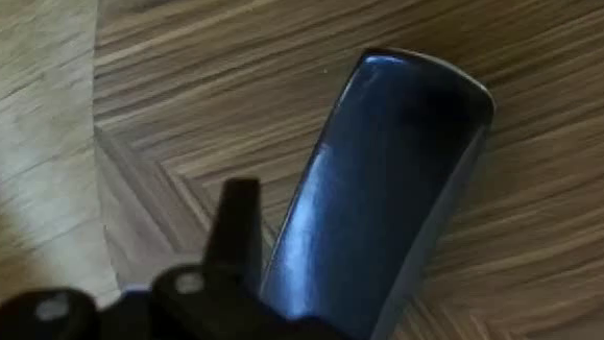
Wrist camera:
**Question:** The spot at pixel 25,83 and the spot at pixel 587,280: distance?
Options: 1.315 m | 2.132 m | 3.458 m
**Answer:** 1.315 m

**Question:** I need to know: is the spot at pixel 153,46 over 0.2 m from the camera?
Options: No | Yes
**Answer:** Yes

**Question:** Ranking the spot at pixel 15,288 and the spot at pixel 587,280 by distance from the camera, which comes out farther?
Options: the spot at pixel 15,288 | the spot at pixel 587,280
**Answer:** the spot at pixel 15,288

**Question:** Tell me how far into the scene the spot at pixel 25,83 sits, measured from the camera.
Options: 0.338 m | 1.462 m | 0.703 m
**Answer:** 1.462 m

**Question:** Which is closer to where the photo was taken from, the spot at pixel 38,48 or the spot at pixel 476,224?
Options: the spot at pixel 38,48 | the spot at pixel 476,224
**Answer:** the spot at pixel 476,224

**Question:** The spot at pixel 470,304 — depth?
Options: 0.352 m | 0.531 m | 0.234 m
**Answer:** 0.352 m

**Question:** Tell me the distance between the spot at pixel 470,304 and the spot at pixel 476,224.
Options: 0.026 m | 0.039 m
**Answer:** 0.039 m

